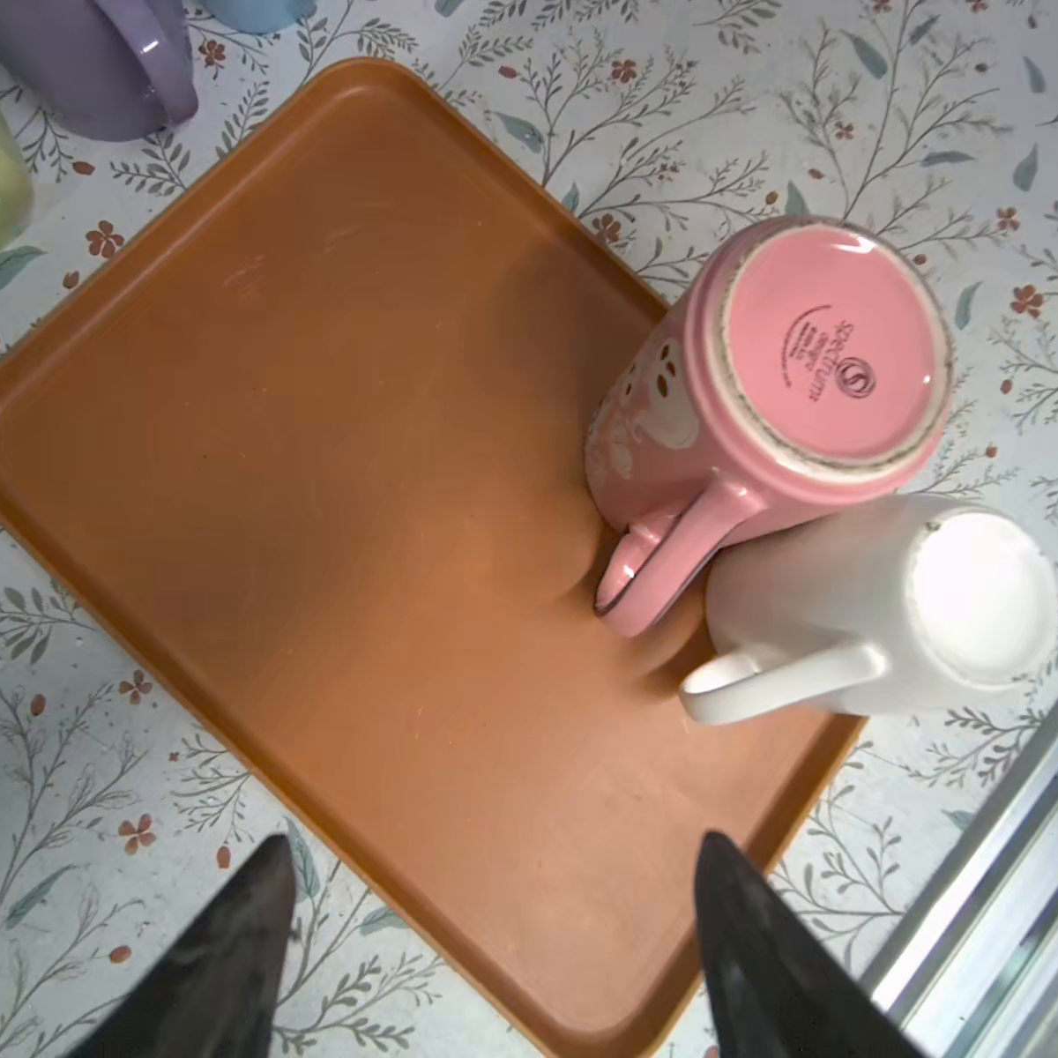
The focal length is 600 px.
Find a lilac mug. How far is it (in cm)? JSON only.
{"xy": [100, 56], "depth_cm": 23.9}
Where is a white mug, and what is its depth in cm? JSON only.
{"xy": [889, 607], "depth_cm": 18.4}
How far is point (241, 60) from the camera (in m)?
0.300
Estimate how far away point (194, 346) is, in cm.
27.1
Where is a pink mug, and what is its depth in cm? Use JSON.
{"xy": [771, 416], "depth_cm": 16.8}
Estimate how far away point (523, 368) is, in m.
0.286
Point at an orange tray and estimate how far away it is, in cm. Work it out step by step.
Pixel: (271, 443)
Opposite edges: (144, 231), (780, 851)
Size in the image = √((780 − 144)² + (851 − 231)²) = 888 px
True size ≈ 38.3 cm
Distance = focal length × true size / size in the image = 600 × 38.3 / 888 = 25.9 cm
